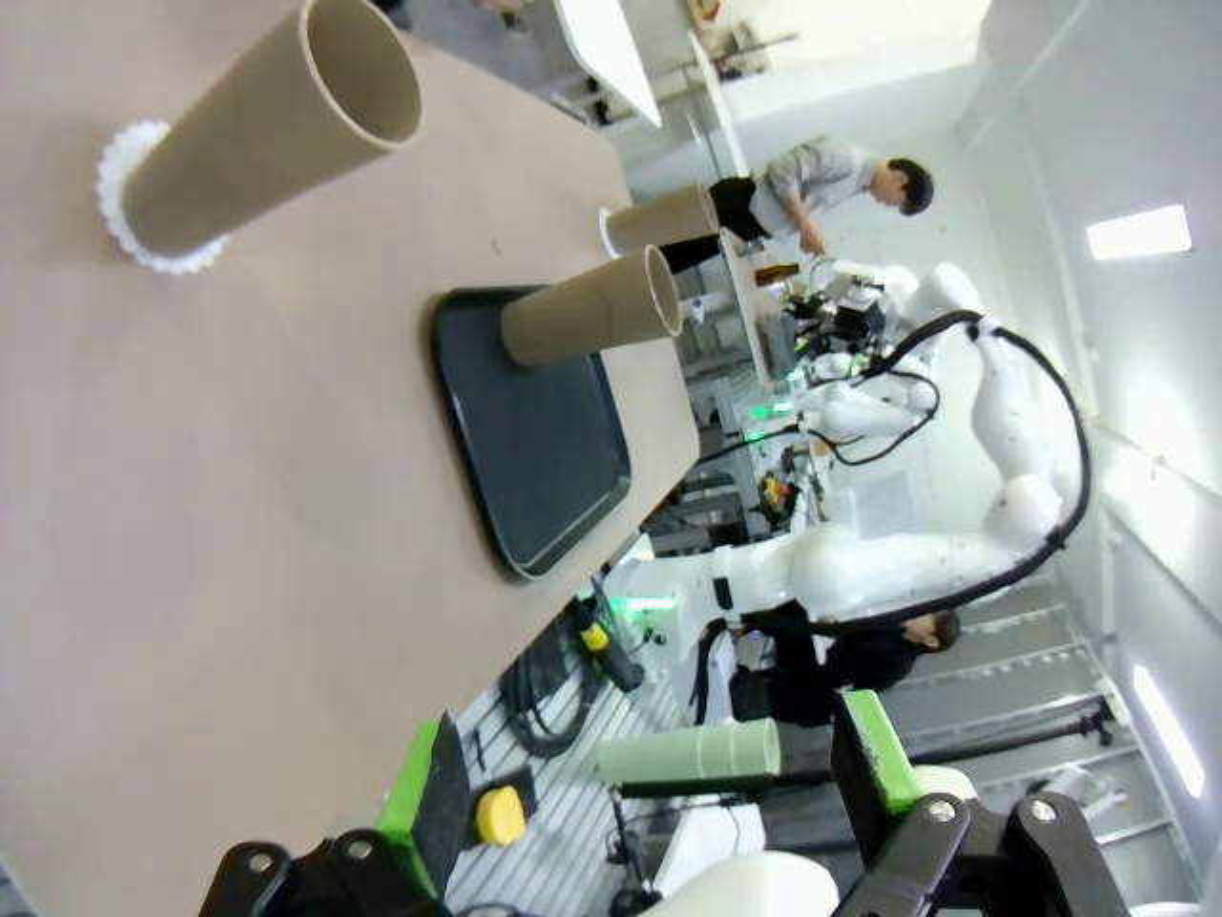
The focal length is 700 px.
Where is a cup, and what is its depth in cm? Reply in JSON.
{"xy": [617, 304], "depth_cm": 59.8}
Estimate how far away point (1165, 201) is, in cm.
206.5
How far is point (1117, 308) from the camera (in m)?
2.795
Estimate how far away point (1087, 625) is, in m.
3.867
